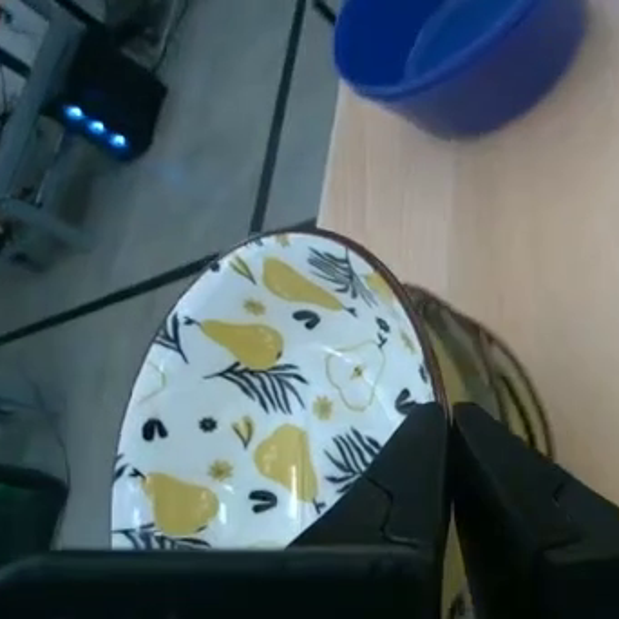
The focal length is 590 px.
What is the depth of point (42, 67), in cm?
334.9
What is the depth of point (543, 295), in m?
0.23
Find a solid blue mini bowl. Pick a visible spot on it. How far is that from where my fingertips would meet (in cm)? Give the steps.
Where the fingertips would meet: pixel (451, 434), depth ≈ 11.0 cm
Solid blue mini bowl: pixel (458, 62), depth ≈ 22.9 cm
Forward = object depth - fingertip depth = 22.9 - 11.0 = 11.9 cm
Right of the fingertips ≈ 1.4 cm
Down from the fingertips ≈ -12.5 cm
Distance = √(forward² + right² + down²) = √(11.9² + 1.4² + (-12.5)²) = 17.3 cm
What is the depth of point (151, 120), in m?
3.48
